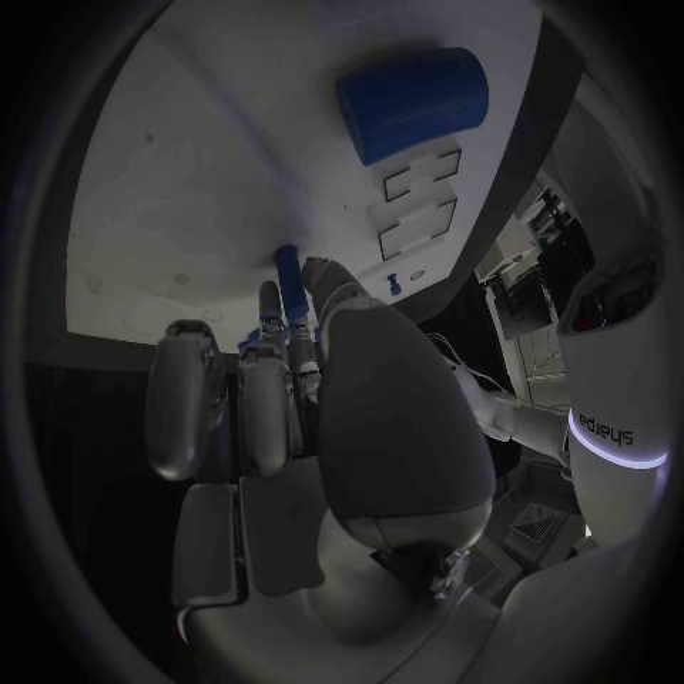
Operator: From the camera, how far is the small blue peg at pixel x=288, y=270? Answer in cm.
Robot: 11.7
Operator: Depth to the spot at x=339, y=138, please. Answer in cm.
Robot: 7.8
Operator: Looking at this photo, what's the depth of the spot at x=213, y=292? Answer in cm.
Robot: 12.6
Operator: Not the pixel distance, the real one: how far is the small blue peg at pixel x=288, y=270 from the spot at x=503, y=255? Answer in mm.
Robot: 1653
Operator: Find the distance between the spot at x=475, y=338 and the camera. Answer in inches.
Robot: 49.3
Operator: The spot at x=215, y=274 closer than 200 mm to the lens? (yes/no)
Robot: yes
